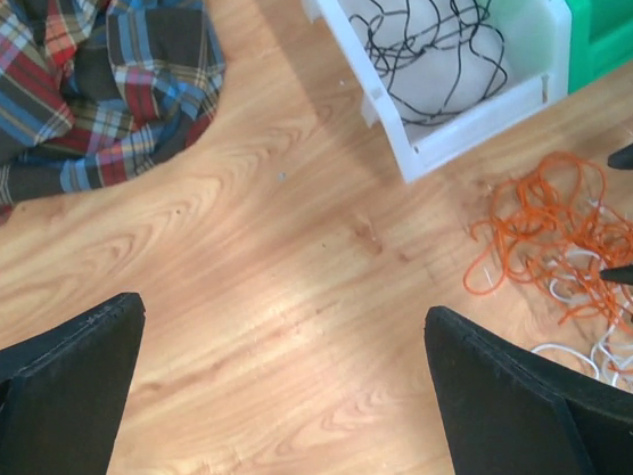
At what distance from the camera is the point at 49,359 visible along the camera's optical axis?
0.09 meters

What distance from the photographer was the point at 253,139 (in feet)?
1.25

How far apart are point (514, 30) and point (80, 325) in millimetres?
338

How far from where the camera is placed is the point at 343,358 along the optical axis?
384 millimetres

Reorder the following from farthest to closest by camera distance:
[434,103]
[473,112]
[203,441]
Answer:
[203,441] → [434,103] → [473,112]

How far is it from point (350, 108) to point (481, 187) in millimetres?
114

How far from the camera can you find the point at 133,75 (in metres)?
0.36

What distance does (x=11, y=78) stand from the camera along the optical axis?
33.2 centimetres

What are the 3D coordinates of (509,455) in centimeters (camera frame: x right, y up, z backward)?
(3.6, -4.1, -9.3)

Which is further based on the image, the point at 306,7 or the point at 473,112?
the point at 306,7

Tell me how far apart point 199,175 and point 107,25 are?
0.419 feet

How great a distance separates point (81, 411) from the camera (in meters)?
0.10

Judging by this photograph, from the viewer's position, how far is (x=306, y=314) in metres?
0.38

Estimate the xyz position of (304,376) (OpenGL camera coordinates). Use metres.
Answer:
(-0.010, -0.110, -0.386)

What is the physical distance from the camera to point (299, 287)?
1.259 ft

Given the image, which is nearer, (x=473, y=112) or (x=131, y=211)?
(x=473, y=112)

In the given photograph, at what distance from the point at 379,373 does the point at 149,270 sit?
0.655 feet

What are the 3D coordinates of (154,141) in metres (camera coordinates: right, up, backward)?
(-0.122, 0.072, -0.363)

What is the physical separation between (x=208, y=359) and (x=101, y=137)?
0.19m

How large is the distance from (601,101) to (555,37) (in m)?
0.10

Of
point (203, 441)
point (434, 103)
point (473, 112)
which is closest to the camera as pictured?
point (473, 112)

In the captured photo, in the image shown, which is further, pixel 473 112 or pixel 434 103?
pixel 434 103

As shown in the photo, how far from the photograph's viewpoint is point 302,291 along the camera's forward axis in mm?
384
